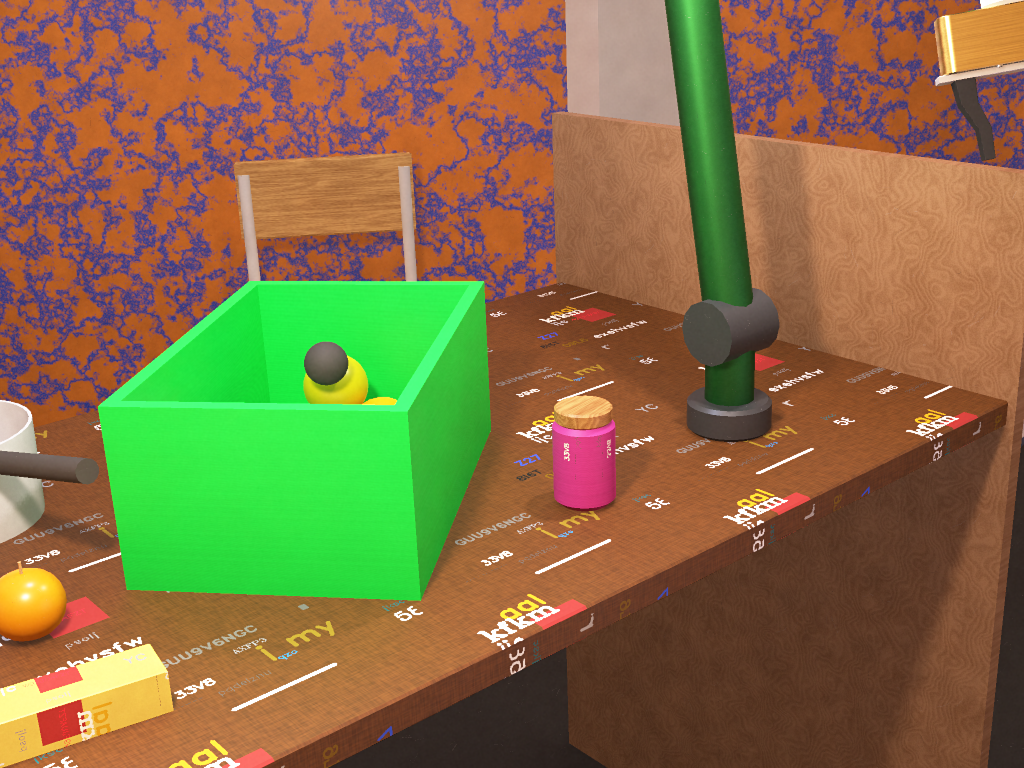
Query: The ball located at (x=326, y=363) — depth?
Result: 1.28 m
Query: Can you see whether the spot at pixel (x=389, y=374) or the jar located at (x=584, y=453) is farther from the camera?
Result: the spot at pixel (x=389, y=374)
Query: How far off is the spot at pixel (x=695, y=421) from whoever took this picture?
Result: 1.39 m
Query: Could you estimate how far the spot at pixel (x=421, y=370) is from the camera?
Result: 1.12 m
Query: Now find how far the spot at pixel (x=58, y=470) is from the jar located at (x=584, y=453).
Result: 0.46 m
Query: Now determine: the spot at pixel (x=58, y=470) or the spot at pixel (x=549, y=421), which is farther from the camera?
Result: the spot at pixel (x=549, y=421)
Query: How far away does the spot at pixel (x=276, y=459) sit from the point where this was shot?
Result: 1.06 m
